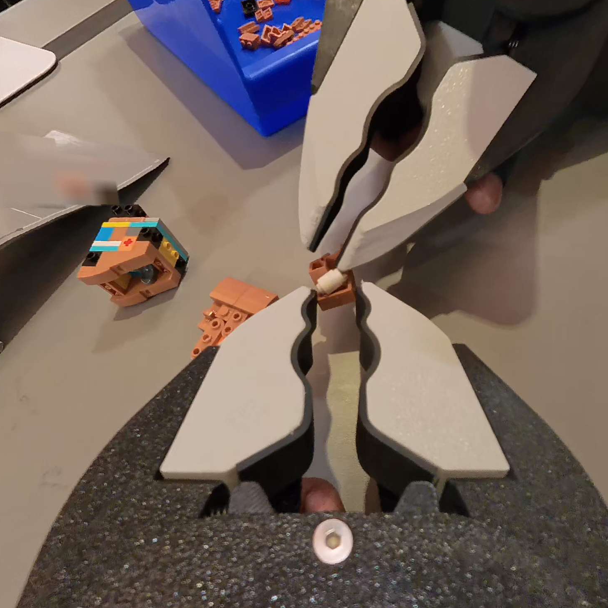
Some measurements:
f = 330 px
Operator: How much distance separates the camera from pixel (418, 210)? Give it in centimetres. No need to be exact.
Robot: 12 centimetres
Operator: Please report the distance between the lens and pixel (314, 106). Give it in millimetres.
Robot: 125 millimetres
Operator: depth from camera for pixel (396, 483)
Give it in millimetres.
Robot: 68 millimetres
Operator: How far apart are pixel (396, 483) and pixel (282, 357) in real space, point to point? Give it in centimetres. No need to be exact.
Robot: 4 centimetres
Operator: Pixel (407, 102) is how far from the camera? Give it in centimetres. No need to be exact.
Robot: 15 centimetres
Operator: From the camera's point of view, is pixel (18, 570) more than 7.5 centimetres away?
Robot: yes
